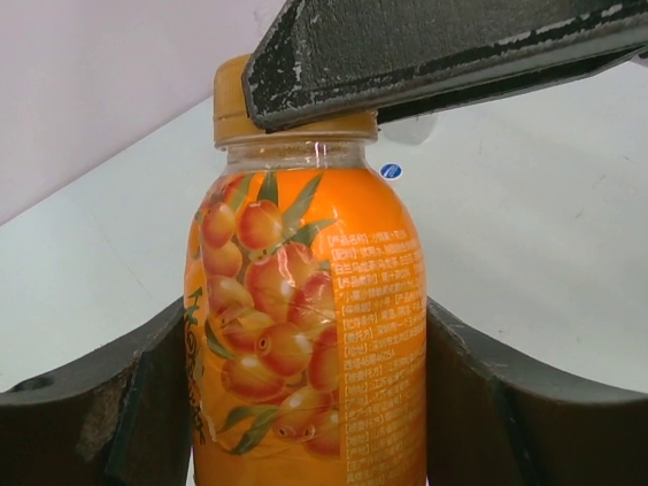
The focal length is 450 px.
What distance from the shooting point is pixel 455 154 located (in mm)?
557

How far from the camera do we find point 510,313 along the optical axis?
425 mm

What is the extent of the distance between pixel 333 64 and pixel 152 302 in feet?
1.536

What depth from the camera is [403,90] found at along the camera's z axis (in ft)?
0.292

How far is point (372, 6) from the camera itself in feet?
0.292

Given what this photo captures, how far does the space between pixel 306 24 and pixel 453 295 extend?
387 mm

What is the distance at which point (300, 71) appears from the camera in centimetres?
9.7

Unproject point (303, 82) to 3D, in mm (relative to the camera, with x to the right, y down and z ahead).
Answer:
(-4, -35, 97)

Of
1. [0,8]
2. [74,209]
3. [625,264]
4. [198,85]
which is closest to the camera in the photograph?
[625,264]

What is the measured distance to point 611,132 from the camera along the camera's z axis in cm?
53.6

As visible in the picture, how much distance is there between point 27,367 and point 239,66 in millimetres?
516

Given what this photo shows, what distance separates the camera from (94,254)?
0.565 meters

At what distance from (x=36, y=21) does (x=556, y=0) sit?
63.2 centimetres

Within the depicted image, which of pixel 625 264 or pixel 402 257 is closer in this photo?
pixel 402 257

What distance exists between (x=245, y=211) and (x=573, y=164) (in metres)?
0.521

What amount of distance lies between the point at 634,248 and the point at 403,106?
0.423 metres

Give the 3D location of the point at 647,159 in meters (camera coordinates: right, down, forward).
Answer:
(0.361, -0.094, 0.505)

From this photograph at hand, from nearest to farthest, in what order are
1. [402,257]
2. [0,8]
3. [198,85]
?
1. [402,257]
2. [0,8]
3. [198,85]

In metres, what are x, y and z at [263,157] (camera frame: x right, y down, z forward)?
(-0.014, -0.020, 0.106)

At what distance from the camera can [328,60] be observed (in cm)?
9.4

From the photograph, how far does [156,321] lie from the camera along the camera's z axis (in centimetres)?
11.6

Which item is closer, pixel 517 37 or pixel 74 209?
pixel 517 37

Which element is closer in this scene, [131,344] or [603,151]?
[131,344]
